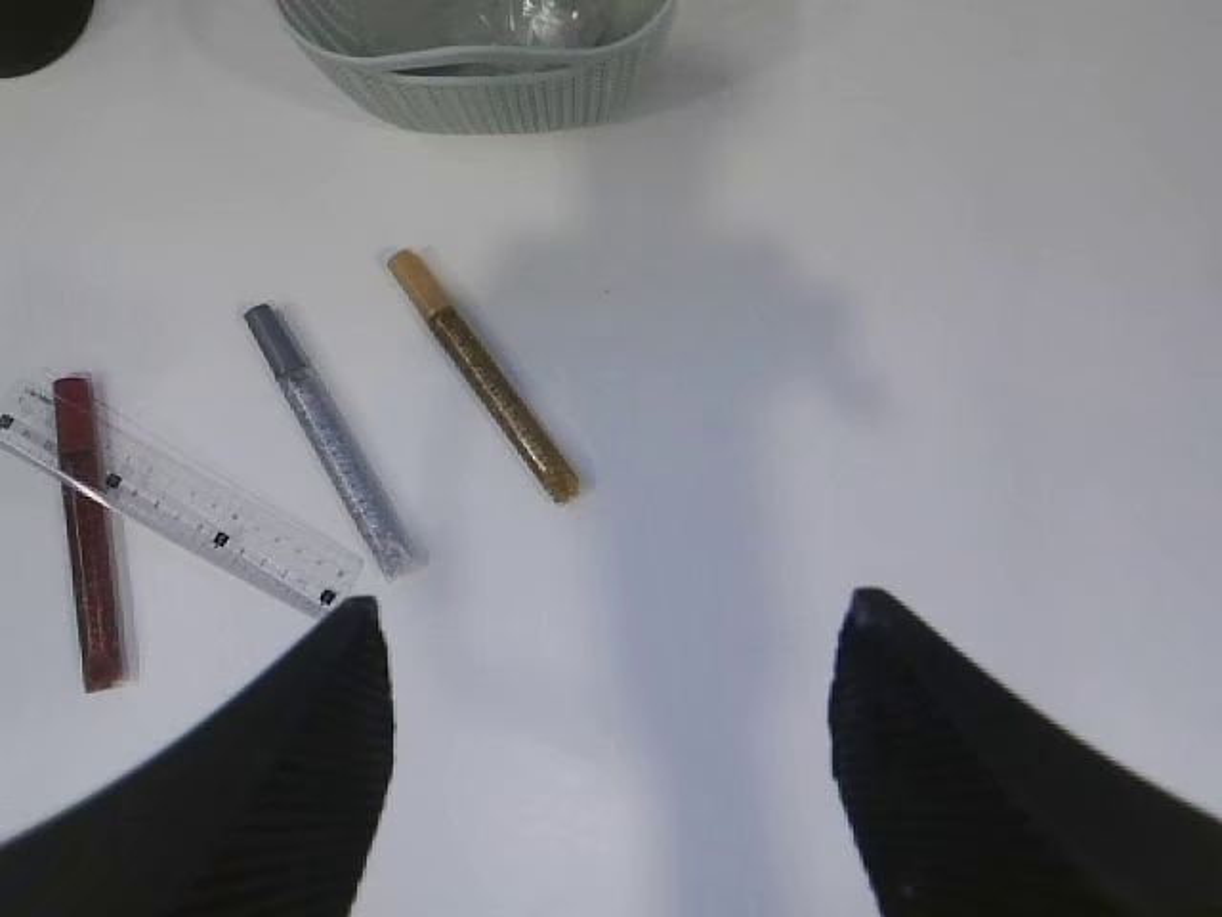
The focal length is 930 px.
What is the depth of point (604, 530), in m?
0.40
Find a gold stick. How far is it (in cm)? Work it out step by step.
Position in the image: (484, 377)
Endpoints: (396, 252), (572, 497)
Apparent span = √((572 - 396)² + (497 - 252)²) = 302 px
Actual span ≈ 13.0 cm
Distance from the camera = focal length · actual span / apparent span = 930 · 13.0 / 302 = 40.0 cm
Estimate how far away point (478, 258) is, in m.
0.41
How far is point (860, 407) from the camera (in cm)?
40.7
